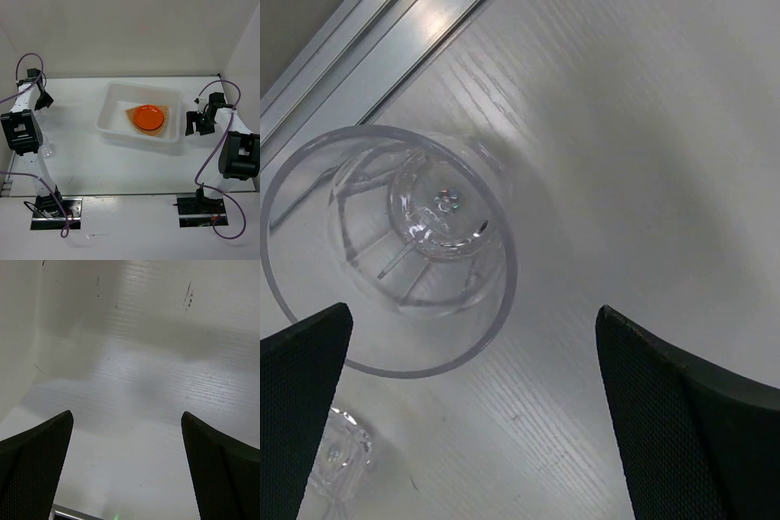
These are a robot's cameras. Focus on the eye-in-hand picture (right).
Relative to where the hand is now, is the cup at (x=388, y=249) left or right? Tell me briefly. left
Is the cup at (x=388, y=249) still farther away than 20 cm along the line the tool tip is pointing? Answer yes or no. No.
